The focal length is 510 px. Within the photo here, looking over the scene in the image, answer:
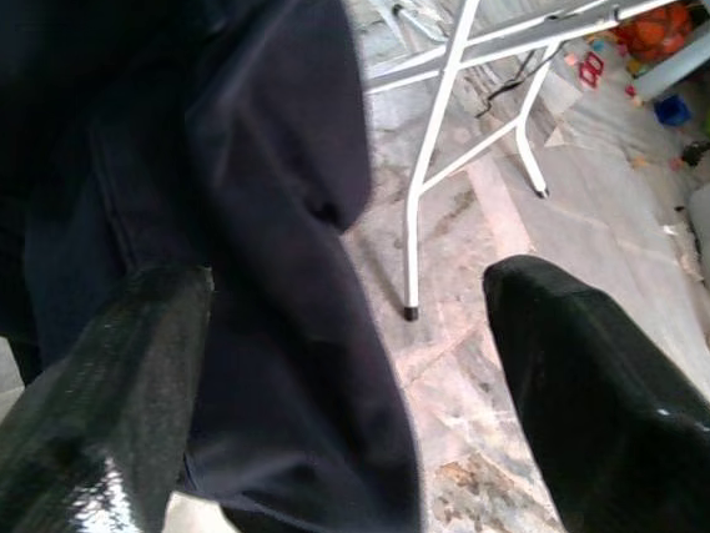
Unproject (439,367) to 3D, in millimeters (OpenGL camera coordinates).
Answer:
(171, -204, -1023)

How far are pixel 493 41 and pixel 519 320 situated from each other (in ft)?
2.44

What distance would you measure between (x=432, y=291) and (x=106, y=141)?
976 millimetres

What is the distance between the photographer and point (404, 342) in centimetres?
100.4

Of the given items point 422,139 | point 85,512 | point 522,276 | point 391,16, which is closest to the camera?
point 85,512

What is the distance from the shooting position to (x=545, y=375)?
7.6cm

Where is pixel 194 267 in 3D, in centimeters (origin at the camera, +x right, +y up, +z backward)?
(-2.9, 0.0, -9.0)

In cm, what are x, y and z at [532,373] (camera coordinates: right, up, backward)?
(2.9, -1.7, -8.2)

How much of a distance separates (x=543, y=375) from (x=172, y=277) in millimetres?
61

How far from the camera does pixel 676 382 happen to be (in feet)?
0.20

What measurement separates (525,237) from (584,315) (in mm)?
1247

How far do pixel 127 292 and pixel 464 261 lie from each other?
1.10m

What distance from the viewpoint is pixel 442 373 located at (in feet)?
3.35

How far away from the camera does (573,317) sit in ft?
0.23

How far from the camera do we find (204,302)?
0.300ft

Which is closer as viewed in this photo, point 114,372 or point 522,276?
point 114,372

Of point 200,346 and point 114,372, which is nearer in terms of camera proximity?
point 114,372

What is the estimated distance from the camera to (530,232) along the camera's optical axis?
1.27 m

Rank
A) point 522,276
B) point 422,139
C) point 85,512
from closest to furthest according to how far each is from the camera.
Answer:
point 85,512 → point 522,276 → point 422,139

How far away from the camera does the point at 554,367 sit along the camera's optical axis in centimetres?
7.4

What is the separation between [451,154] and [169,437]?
1.22 metres

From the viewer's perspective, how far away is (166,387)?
71 mm

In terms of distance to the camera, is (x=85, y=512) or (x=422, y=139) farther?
(x=422, y=139)
